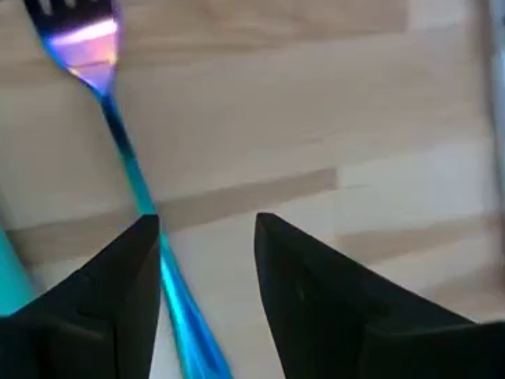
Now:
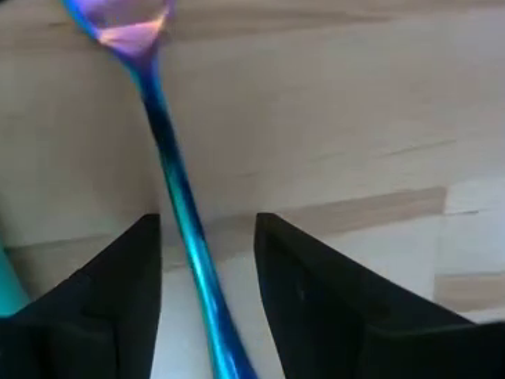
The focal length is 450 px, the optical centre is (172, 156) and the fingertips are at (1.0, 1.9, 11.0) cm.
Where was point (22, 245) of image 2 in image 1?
[20, 228]
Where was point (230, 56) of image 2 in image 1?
[166, 79]
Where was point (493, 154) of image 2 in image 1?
[367, 142]
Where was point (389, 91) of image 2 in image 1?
[286, 100]
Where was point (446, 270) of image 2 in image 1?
[343, 230]
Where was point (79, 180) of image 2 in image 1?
[60, 176]
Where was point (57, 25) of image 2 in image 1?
[39, 63]
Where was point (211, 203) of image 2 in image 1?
[160, 188]
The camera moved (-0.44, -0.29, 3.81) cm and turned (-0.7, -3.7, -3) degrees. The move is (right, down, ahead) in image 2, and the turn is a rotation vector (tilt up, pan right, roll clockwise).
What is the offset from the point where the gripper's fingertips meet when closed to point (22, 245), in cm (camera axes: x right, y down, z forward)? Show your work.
Match in image 1: (20, 228)
Lens distortion: small
Without the rotation = (20, 228) rotated by (0.7, 3.7, 3) degrees = (49, 214)
Shift in y = 214 − 245 = -31 px
Pixels from centre = 214 − 156 = 58 px
Depth = (focal length × move down − pixels from centre × move ahead) ÷ shift = (450 × (-0.29) − 58 × 3.81) ÷ (-31) = (-130.5 − 220.98) ÷ (-31) = -351.48 ÷ (-31) = 11.3 cm
Right of the camera = (x − centre x) × depth ÷ focal length = (22 − 172) × 11.3 ÷ 450 = -3.8 cm
Down from the camera = (y − centre y) × depth ÷ focal length = (245 − 156) × 11.3 ÷ 450 = 2.2 cm
Offset = (right, down, depth) − fingertips = (-3.8, 2.2, 11.3) − (1.0, 1.9, 11.0) = (-4.8, 0.3, 0.3) cm
If I closed now, would that point be between the fingertips? maybe
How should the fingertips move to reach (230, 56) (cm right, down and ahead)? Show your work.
Match in image 1: (166, 79)
Lens distortion: small
Without the rotation = (166, 79) rotated by (0.7, 3.7, 3) degrees = (199, 74)
Shift in x = 199 − 230 = -31 px
Pixels from centre = 199 − 172 = 27 px
Depth = (focal length × move right − pixels from centre × move ahead) ÷ shift = (450 × (-0.44) − 27 × 3.81) ÷ (-31) = (-198 − 102.87) ÷ (-31) = -300.87 ÷ (-31) = 9.7 cm
Right of the camera = (x − centre x) × depth ÷ focal length = (230 − 172) × 9.7 ÷ 450 = 1.3 cm
Down from the camera = (y − centre y) × depth ÷ focal length = (56 − 156) × 9.7 ÷ 450 = -2.2 cm
Offset = (right, down, depth) − fingertips = (1.3, -2.2, 9.7) − (1.0, 1.9, 11.0) = (0.3, -4.1, -1.3) cm
If I closed now, would that point be between the fingertips? no
